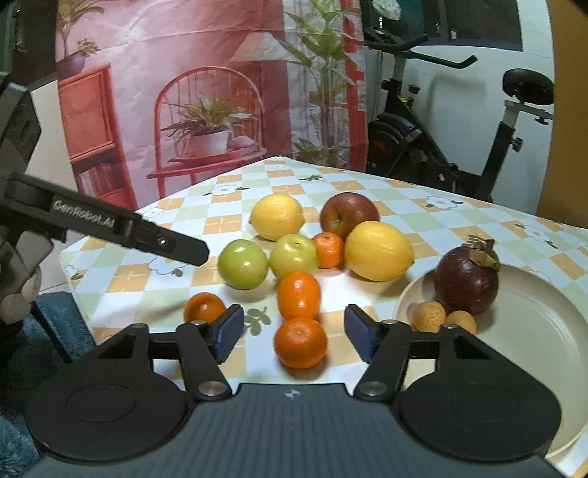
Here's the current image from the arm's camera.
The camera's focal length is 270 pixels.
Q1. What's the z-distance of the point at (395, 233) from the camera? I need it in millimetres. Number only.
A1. 235

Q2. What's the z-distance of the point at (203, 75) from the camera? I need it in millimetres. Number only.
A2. 784

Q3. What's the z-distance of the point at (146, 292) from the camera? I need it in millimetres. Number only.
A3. 255

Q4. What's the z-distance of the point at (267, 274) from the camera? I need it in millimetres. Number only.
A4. 272

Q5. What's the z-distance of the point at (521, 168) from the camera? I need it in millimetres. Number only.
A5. 814

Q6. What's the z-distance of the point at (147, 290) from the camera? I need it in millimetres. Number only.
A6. 258

